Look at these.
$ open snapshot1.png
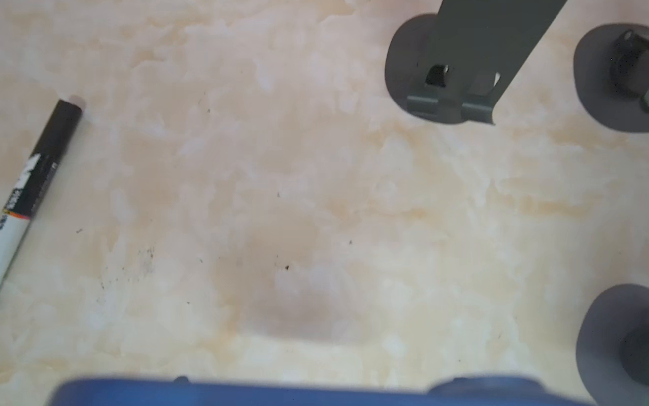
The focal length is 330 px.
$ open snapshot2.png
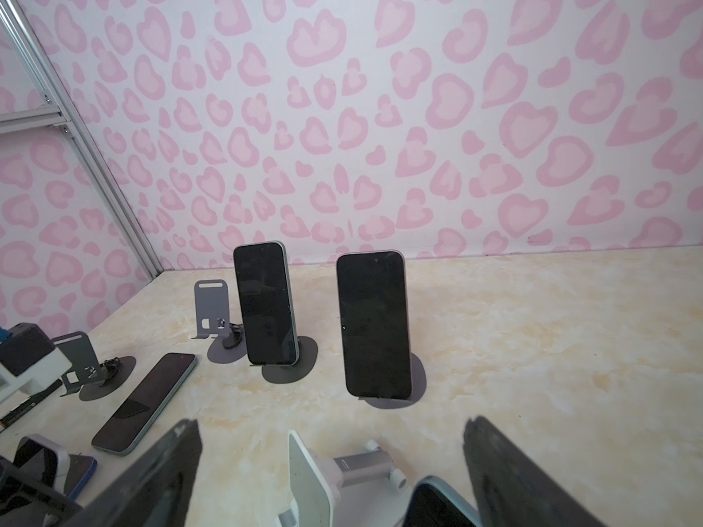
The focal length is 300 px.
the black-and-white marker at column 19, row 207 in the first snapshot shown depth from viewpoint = 0.222 meters.
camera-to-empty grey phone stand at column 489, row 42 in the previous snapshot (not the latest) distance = 0.185 meters.
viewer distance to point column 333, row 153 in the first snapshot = 0.244 meters.
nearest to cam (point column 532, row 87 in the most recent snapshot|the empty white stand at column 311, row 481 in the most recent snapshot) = The empty white stand at column 311, row 481 in the most recent snapshot.
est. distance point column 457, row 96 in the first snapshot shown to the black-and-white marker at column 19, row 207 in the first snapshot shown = 0.302 meters.
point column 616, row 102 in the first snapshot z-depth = 0.251 meters.
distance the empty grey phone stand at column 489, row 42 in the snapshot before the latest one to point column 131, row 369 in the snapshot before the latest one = 0.288 meters.
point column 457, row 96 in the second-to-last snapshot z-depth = 0.223 meters.
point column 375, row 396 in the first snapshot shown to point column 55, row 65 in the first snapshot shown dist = 0.319 meters.
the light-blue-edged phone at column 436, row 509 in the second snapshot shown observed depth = 0.146 meters.
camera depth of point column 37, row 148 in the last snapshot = 0.587 meters.
